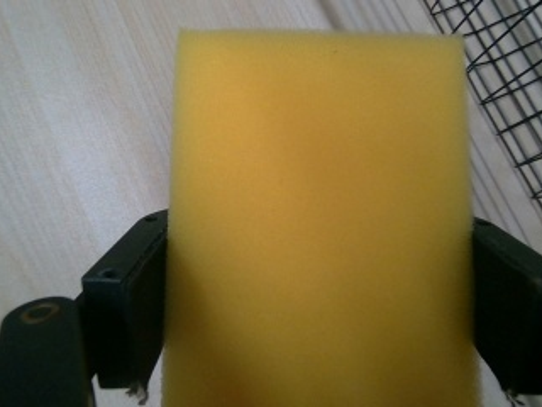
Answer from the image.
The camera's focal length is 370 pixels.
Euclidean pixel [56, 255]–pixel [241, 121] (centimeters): 9.2
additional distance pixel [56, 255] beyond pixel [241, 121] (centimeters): 4.9
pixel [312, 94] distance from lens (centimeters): 8.1
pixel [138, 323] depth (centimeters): 6.9
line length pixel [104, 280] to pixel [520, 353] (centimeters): 7.6
